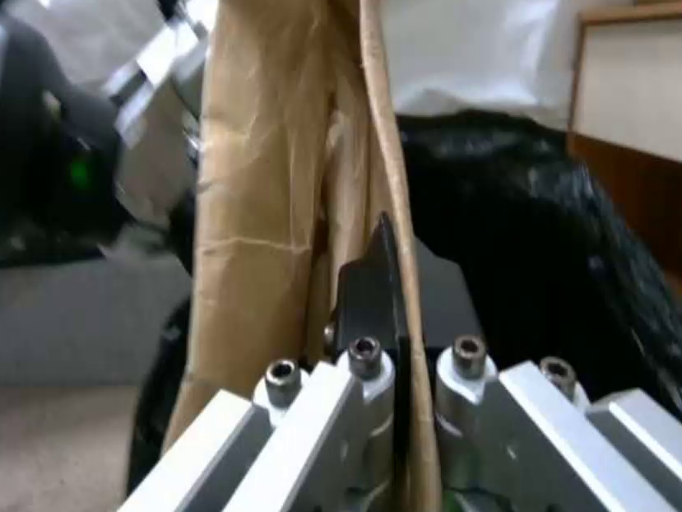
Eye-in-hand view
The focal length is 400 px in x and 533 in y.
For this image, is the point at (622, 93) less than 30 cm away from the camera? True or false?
False.

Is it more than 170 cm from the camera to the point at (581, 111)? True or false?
False.

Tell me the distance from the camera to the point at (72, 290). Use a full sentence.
From the lens, the point at (72, 290) is about 61.5 cm away.

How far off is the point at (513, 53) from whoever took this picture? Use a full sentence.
From where the picture was taken, the point at (513, 53) is about 63.8 cm away.

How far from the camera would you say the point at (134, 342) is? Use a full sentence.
Seen from the camera, the point at (134, 342) lies at a depth of 63.6 cm.

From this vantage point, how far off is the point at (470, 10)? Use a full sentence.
Judging by eye, the point at (470, 10) is 60.9 cm from the camera.

